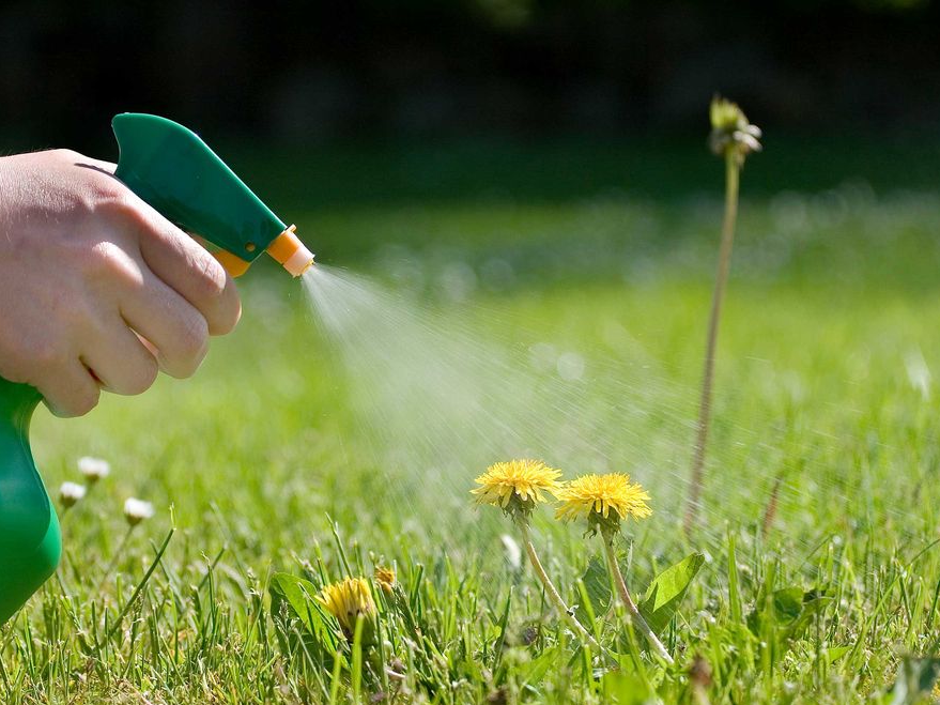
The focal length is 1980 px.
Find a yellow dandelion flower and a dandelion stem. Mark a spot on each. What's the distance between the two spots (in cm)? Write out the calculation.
Yellow dandelion flower: pixel (603, 501), depth: about 72.0 cm
Dandelion stem: pixel (712, 336), depth: about 85.8 cm
Difference in the image plane: about 8.9 cm
Depth difference = 85.8 - 72.0 = 13.8 cm
Total distance = sqrt(difference in the image plane^2 + depth difference^2) = sqrt(8.9^2 + 13.8^2) = 16.4 cm
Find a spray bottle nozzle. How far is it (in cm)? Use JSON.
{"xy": [202, 194], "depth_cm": 77.3}
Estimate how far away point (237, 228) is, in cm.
77.3
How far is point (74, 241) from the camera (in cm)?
72.8
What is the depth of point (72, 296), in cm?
72.7
